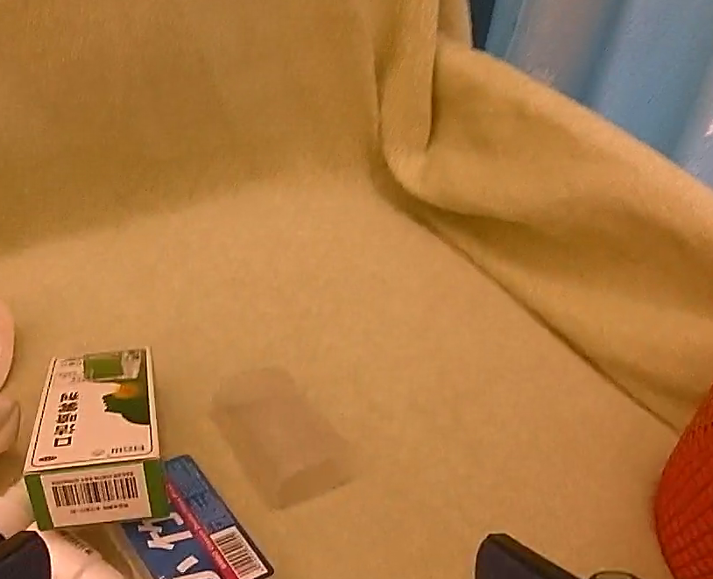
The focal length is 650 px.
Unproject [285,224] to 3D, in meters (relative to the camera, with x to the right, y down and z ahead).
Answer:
(-0.058, -0.054, 0.536)

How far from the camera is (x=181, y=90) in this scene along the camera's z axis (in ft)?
1.43

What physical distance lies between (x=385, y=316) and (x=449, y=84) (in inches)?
9.60

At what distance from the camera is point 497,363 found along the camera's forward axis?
0.47 meters

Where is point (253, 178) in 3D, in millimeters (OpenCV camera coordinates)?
(-82, -92, 529)

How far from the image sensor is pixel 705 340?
449 millimetres

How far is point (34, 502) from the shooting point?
21.9cm

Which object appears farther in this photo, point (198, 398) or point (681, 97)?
point (681, 97)

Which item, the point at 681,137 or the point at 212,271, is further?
the point at 681,137

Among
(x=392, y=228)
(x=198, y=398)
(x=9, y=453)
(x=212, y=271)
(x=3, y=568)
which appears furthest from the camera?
(x=392, y=228)

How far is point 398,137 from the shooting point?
607 mm

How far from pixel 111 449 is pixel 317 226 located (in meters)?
0.34

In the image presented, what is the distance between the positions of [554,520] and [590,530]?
27mm

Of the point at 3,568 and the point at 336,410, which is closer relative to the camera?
the point at 3,568

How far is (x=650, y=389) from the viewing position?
47.4cm

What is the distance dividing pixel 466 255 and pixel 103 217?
313 mm

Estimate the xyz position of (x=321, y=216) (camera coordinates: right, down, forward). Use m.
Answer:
(-0.029, -0.063, 0.563)

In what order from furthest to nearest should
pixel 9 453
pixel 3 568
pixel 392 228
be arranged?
pixel 392 228, pixel 9 453, pixel 3 568

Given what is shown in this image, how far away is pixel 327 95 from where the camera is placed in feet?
1.77

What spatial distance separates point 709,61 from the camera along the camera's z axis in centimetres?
54.8

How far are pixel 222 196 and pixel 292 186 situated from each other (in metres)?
0.07

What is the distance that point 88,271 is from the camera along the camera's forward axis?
1.370 feet

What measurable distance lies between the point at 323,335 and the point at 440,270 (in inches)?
6.09
